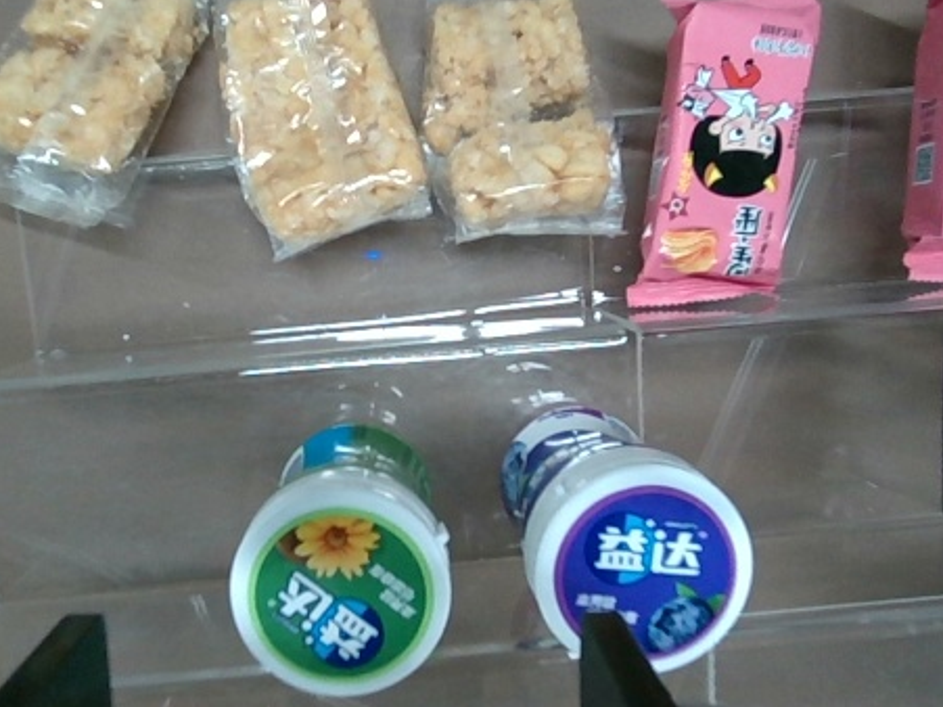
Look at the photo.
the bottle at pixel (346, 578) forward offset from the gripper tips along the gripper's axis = 4.1 cm
